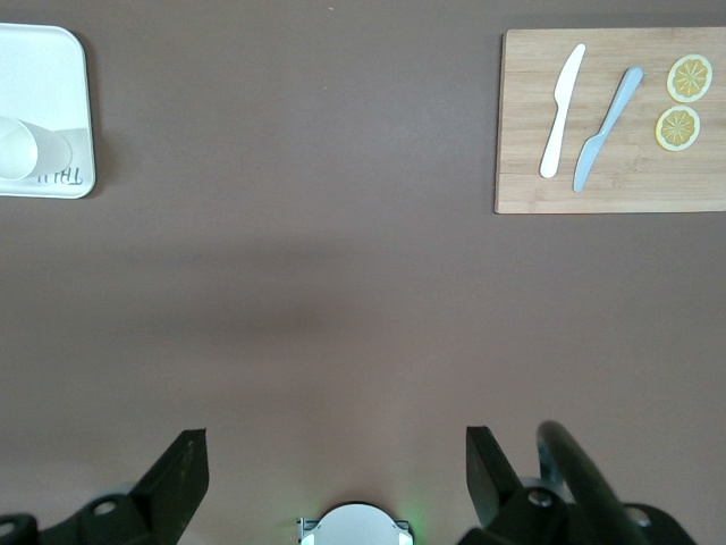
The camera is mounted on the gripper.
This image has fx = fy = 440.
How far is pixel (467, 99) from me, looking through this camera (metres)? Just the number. 0.596
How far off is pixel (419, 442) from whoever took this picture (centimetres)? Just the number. 70.0
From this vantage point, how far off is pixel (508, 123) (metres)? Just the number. 0.593
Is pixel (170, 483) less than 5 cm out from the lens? nope
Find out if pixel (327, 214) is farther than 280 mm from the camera yep
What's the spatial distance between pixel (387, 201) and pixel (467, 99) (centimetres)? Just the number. 17.6
